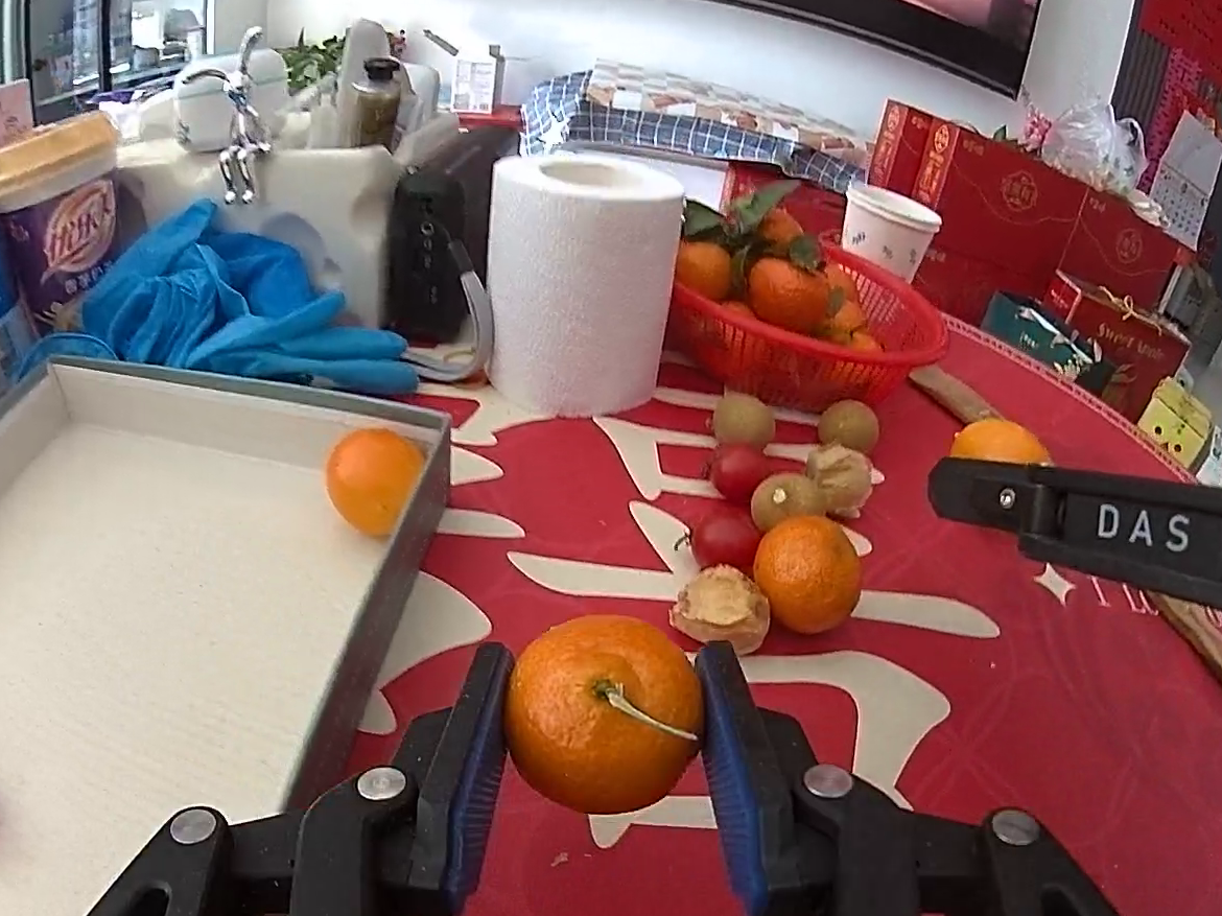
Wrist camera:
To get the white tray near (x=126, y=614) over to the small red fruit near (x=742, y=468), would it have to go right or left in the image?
right
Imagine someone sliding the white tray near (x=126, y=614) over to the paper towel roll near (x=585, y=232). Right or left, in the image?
right
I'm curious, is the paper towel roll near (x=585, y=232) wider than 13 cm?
No
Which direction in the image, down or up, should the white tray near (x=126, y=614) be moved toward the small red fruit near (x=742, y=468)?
up
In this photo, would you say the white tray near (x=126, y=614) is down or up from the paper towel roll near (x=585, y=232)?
down
